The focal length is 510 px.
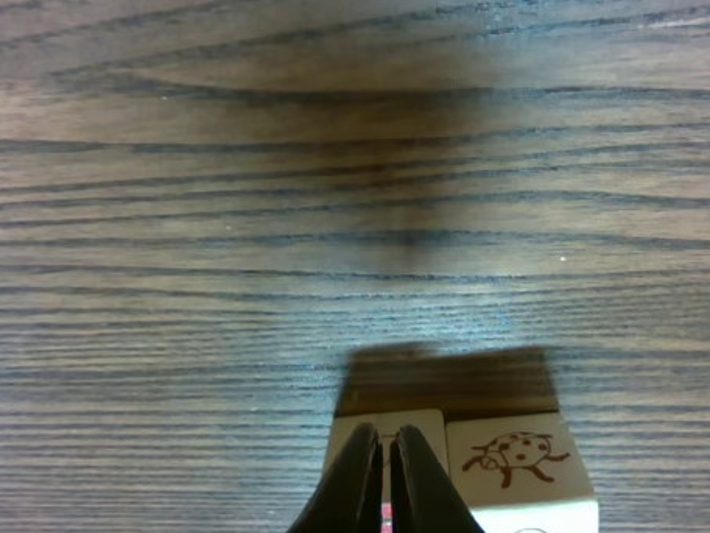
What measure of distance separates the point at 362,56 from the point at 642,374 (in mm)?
101

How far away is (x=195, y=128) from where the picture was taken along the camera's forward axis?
111 millimetres

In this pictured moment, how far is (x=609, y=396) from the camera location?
12.6 centimetres

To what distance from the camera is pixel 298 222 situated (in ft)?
0.383

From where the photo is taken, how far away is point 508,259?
4.53 inches

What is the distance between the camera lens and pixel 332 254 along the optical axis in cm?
11.9

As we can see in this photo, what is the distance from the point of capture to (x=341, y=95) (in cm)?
10.6

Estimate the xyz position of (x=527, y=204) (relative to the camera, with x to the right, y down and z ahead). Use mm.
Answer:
(38, -14, 110)

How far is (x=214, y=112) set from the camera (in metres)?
0.110

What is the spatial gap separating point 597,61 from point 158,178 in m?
0.097

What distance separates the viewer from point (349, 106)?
10.6 cm

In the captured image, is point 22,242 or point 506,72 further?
point 22,242

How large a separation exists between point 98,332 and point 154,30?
7.6 cm

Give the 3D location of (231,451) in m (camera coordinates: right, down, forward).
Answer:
(-0.035, 0.052, 0.144)

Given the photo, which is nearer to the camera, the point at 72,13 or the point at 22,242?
the point at 72,13

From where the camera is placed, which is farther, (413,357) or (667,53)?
(413,357)

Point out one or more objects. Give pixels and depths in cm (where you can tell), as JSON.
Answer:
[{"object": "pale block", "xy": [427, 423]}, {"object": "ladybird block", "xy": [516, 458], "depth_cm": 11.6}]

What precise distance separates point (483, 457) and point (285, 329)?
57mm
